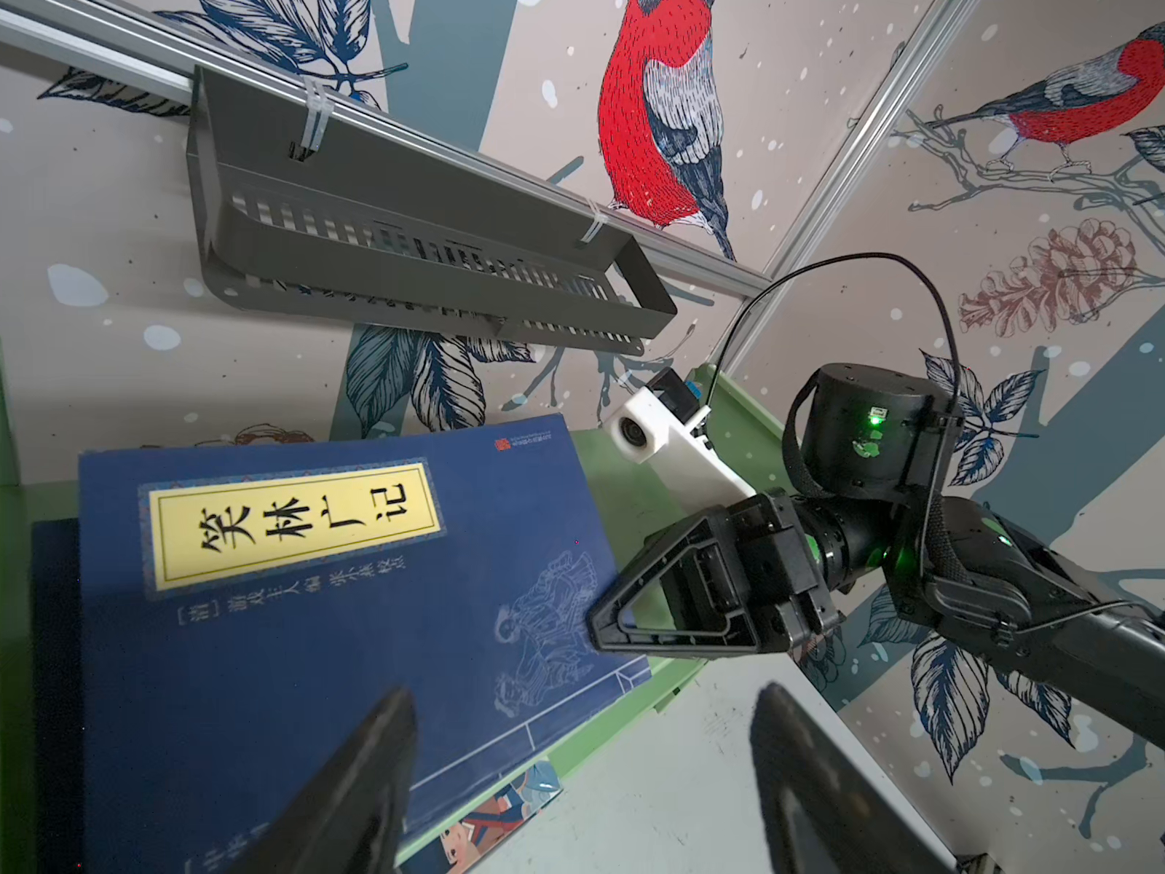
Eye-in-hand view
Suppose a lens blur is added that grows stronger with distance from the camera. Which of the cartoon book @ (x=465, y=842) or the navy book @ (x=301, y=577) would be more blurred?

the cartoon book

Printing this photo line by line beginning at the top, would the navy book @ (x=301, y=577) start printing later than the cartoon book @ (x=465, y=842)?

no

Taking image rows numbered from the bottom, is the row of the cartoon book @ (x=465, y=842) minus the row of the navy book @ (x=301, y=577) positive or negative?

negative

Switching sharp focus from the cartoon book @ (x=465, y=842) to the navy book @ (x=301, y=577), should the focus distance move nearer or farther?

nearer

